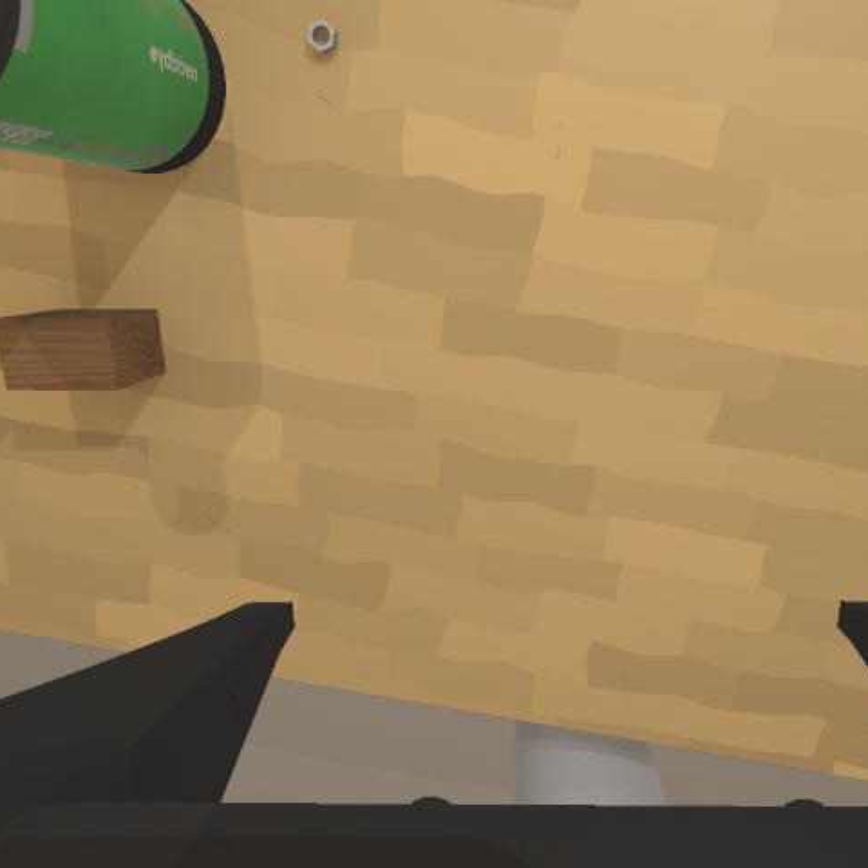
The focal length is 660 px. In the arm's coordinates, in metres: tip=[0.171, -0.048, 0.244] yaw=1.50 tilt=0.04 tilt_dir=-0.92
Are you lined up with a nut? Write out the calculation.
Nut: pixel (315, 31)
Spot straight below the gripper: (537, 389)
Error right in the picture ≈ -0.085 m
Error up in the picture ≈ 0.139 m
Picture right, in the arm's axes = (cos(yaw), sin(yaw)) = (cos(1.50), sin(1.50)) = (0.071, 0.997)
Picture up, in the arm's axes = (-sin(yaw), cos(yaw)) = (-0.997, 0.071)
Move = error right × picture right + error up × picture up = -0.085 × (0.071, 0.997) + 0.139 × (-0.997, 0.071) = (-0.145, -0.075) m
Goal = tip + move = (0.171, -0.048) + (-0.145, -0.075) = (0.026, -0.123) m
Distance to move = √((-0.145)² + (-0.075)²) = 0.163 m
Lined up (within 0.02 m)? 0.163 ≥ 0.02, so no
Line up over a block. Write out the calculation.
Block: pixel (80, 349)
Spot straight below the gripper: (537, 389)
Error right in the picture ≈ -0.175 m
Error up in the picture ≈ 0.025 m
Picture right, in the arm's axes = (cos(yaw), sin(yaw)) = (cos(1.50), sin(1.50)) = (0.071, 0.997)
Picture up, in the arm's axes = (-sin(yaw), cos(yaw)) = (-0.997, 0.071)
Move = error right × picture right + error up × picture up = -0.175 × (0.071, 0.997) + 0.025 × (-0.997, 0.071) = (-0.037, -0.173) m
Goal = tip + move = (0.171, -0.048) + (-0.037, -0.173) = (0.134, -0.221) m
Distance to move = √((-0.037)² + (-0.173)²) = 0.177 m
Lined up before moving (within 0.02 m)? 0.177 ≥ 0.02, so no
